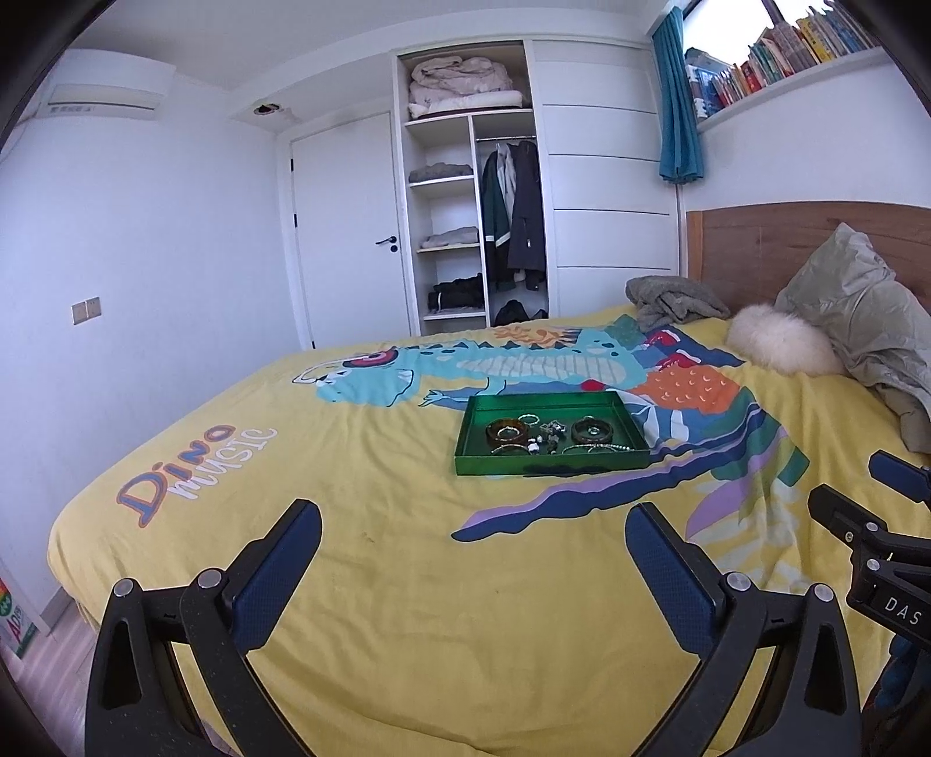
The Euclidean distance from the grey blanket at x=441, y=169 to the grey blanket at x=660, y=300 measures 135.7 cm.
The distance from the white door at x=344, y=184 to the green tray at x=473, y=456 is 244.2 cm.
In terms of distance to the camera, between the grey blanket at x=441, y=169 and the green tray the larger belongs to the grey blanket.
